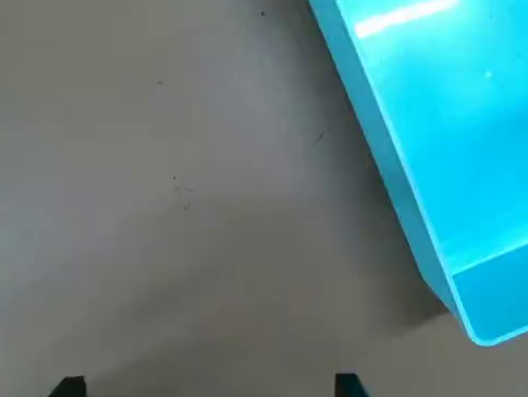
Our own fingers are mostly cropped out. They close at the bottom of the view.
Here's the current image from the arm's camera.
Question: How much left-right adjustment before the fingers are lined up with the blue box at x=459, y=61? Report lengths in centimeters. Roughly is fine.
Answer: 19 centimetres to the right.

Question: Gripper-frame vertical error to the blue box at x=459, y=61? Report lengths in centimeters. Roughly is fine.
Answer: 17 centimetres up.

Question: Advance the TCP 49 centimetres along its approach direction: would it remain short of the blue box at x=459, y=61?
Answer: Nope.

